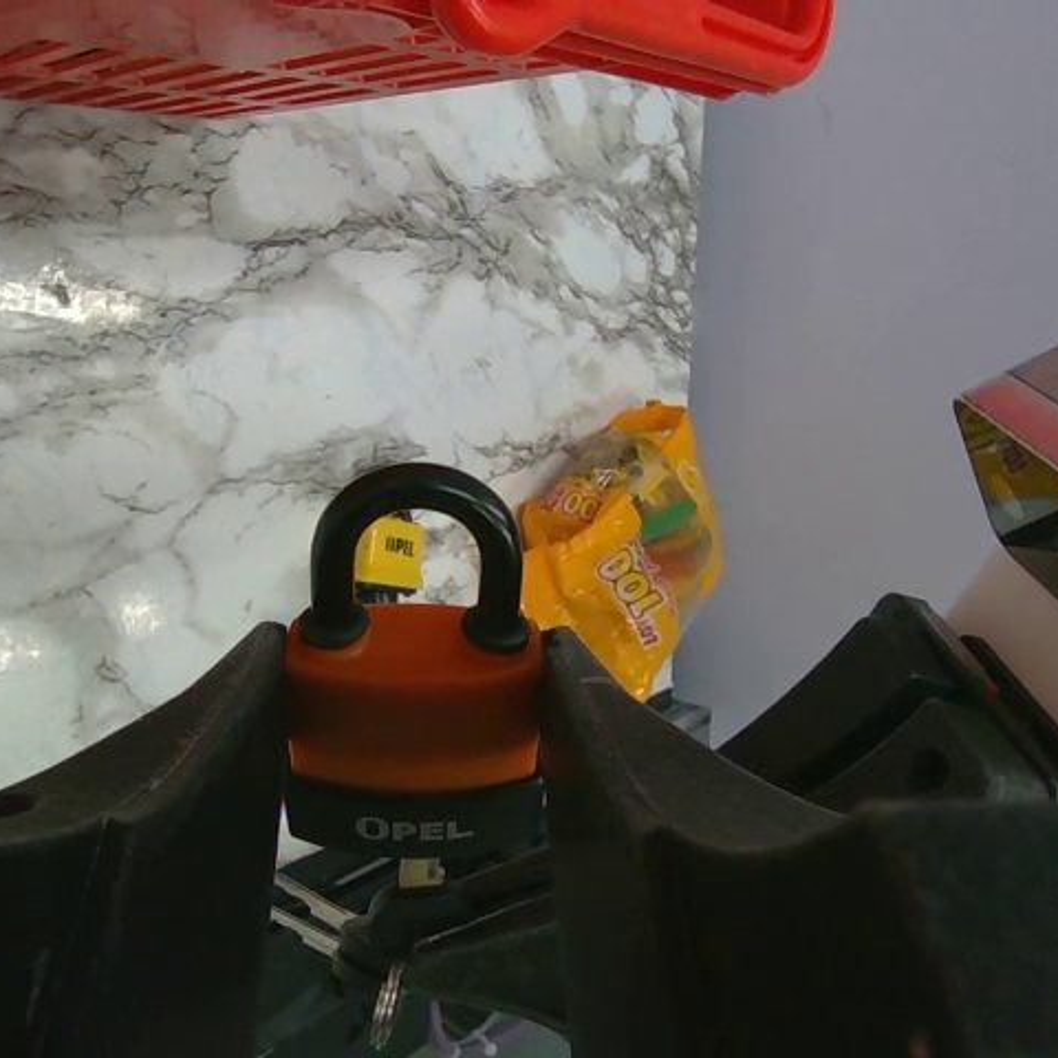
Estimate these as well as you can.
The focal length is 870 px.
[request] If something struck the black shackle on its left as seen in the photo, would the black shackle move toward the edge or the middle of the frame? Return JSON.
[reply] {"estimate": "the middle"}
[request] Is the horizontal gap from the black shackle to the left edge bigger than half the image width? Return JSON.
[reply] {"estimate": "no"}
